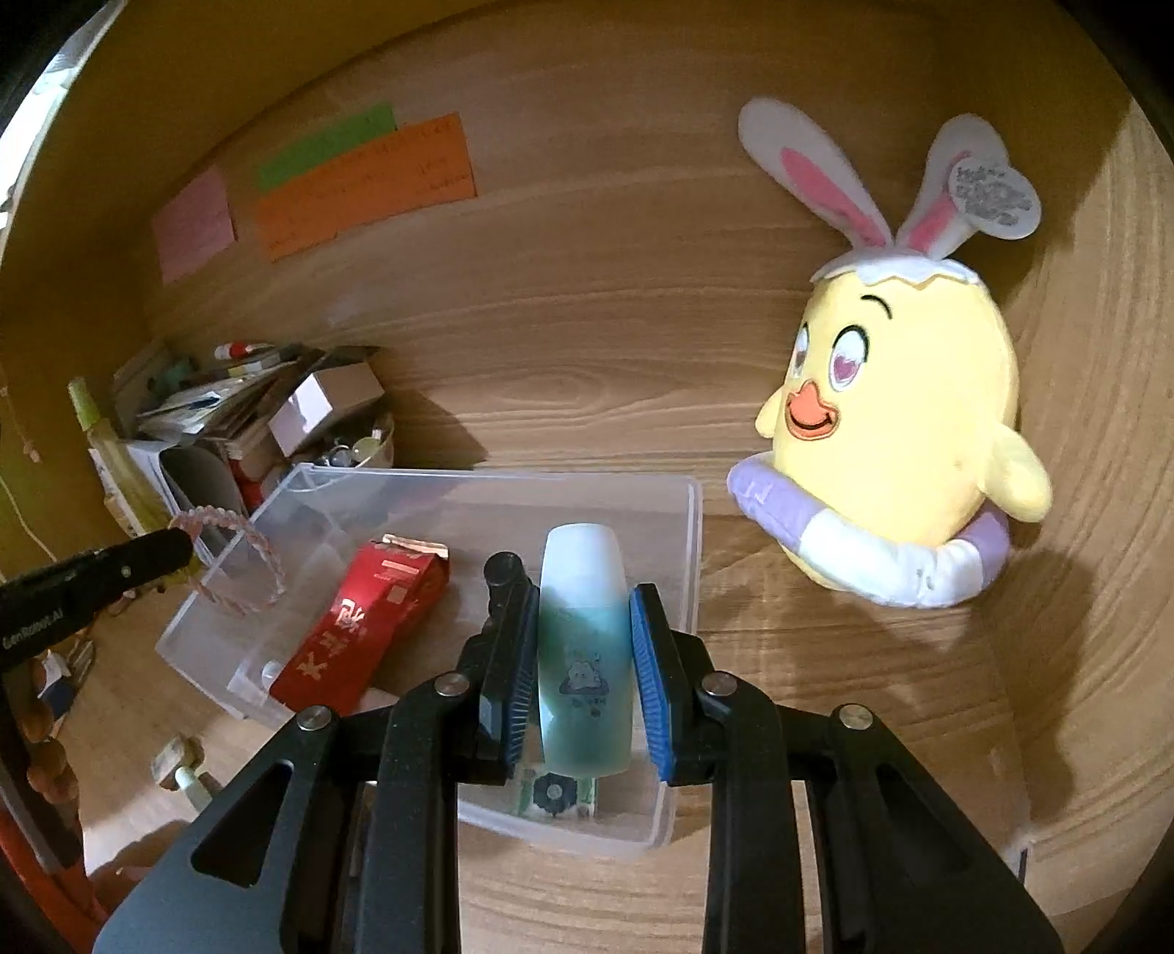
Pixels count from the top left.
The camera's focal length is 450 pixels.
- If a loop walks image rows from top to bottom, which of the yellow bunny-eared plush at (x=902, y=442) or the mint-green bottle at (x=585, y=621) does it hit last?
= the mint-green bottle
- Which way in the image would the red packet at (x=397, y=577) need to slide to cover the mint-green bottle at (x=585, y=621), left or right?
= right
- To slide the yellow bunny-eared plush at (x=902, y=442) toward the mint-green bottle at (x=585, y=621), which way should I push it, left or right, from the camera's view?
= left
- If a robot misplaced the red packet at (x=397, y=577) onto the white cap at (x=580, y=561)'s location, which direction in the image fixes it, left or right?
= left
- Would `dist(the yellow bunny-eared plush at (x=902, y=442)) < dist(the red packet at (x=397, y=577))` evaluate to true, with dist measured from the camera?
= yes
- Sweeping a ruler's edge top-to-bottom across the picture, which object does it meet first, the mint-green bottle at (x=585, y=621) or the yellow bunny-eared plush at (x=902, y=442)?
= the yellow bunny-eared plush
